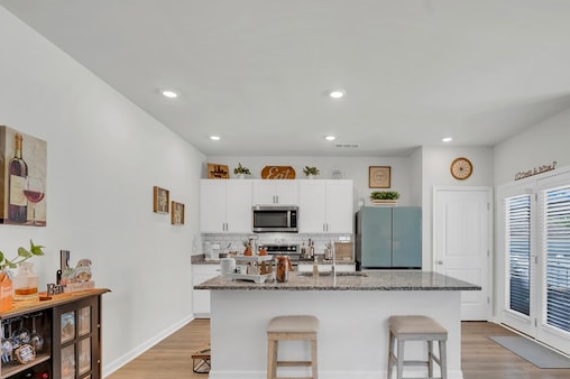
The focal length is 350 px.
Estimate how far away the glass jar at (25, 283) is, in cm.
194.1
